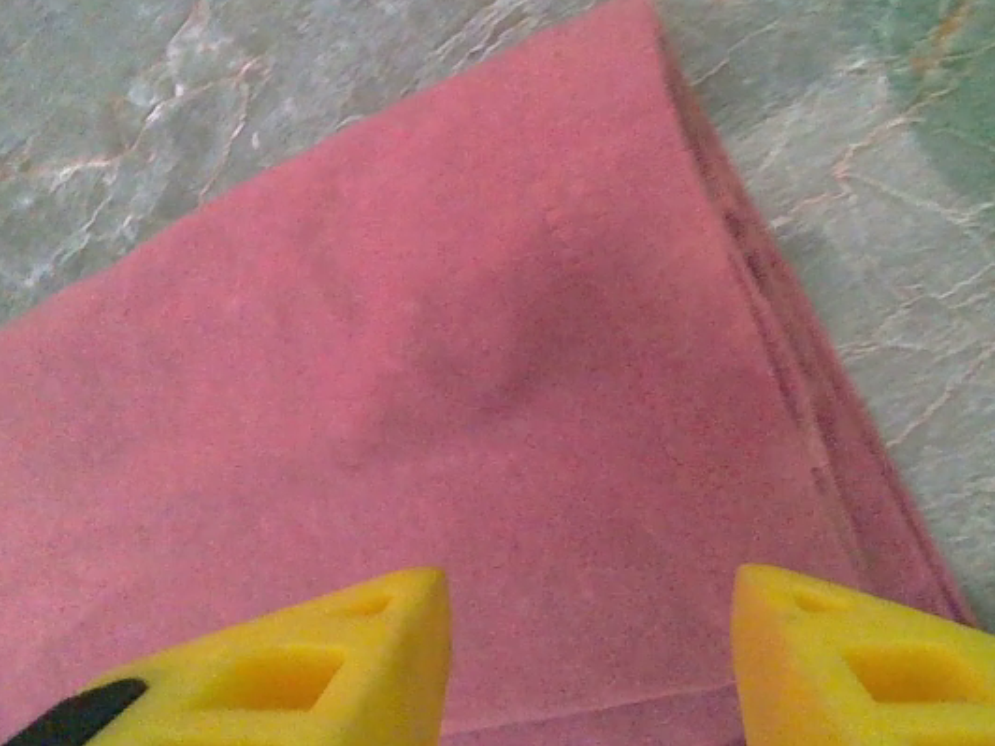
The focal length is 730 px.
The flat cloth @ (449,387): nearer than 2cm to the end effector's fingertips? True or false? False.
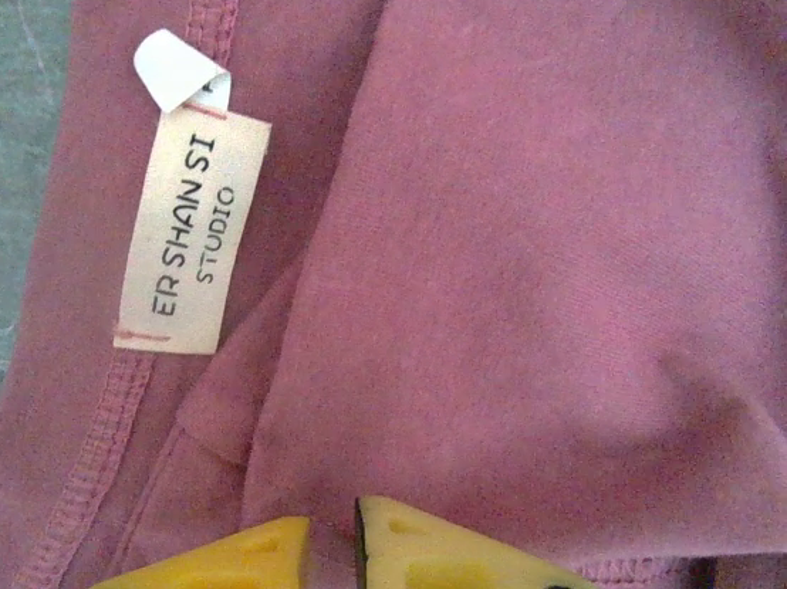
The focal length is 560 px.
The smaller white tag @ (178,71): nearer than 20cm to the end effector's fingertips? True or false? True.
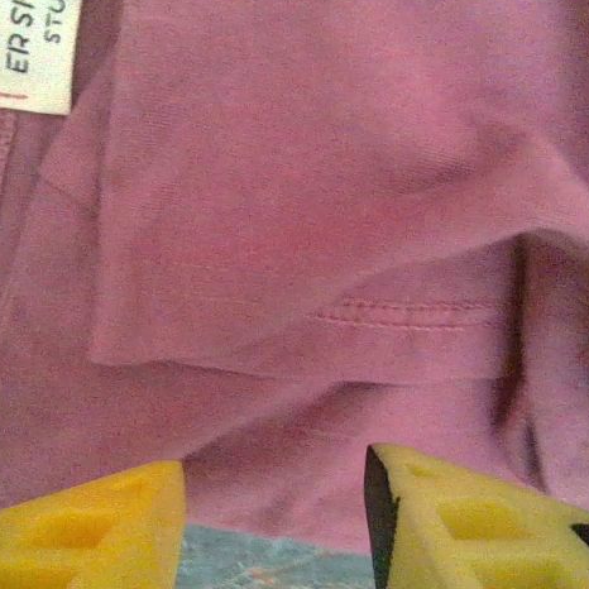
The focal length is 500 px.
The small white label @ (24,46): nearer than 20cm to the end effector's fingertips? True or false? True.
